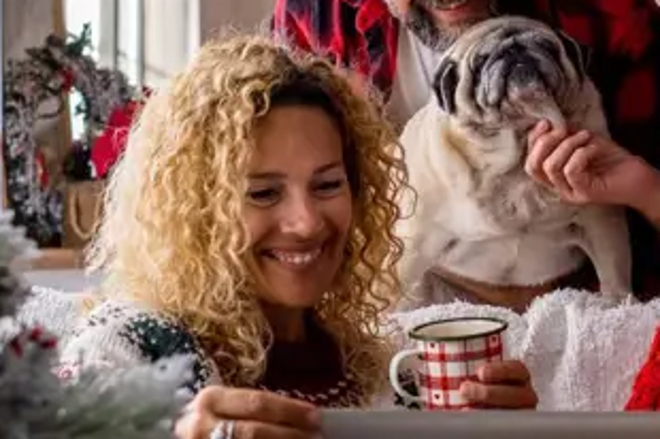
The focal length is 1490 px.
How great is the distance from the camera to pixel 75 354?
149 cm

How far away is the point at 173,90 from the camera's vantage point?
166cm

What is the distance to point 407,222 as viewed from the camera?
225cm

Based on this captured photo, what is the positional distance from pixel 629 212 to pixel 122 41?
251cm

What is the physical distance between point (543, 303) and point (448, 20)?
1.44 ft

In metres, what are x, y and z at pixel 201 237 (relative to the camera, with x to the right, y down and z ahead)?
(-0.14, 0.02, 1.58)

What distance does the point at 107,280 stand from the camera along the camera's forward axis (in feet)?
5.66

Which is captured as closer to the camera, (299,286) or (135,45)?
(299,286)

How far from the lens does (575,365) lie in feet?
6.49

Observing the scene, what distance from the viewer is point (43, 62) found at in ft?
9.78

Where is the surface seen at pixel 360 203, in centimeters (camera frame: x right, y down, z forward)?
(4, -2, 174)

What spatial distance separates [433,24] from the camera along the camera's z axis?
7.22ft

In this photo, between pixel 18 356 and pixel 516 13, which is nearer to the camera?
pixel 18 356

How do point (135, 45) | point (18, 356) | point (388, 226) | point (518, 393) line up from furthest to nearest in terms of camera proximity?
point (135, 45)
point (388, 226)
point (518, 393)
point (18, 356)

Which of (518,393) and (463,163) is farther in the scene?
(463,163)

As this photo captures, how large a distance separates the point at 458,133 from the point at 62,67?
43.0 inches

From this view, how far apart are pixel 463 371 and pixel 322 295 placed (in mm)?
360

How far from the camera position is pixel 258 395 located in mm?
1157

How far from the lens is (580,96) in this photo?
2176 mm

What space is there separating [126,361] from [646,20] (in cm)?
118

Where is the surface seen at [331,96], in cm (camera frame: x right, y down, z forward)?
(0, -14, 169)

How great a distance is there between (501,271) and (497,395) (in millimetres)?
876

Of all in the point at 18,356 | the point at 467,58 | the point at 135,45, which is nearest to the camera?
the point at 18,356
